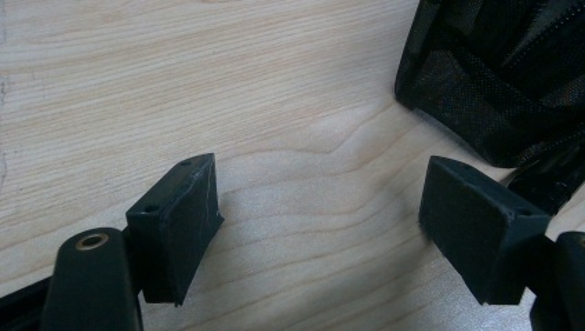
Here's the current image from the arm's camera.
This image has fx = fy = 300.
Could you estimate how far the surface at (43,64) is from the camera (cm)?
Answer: 13.8
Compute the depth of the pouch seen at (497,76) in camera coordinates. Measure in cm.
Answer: 8.9
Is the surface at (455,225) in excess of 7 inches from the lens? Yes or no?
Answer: No
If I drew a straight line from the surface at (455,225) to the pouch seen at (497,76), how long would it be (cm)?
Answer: 4.8
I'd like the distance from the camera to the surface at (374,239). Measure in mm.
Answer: 101
